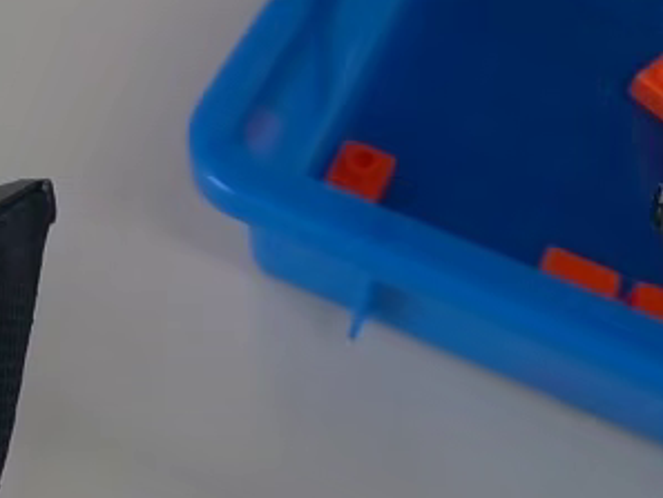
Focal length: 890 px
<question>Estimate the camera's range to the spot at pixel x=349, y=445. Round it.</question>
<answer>around 22 cm</answer>
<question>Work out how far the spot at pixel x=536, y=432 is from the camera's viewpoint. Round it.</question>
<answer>around 22 cm</answer>
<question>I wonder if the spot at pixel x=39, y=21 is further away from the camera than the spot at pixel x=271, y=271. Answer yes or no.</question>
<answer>yes</answer>
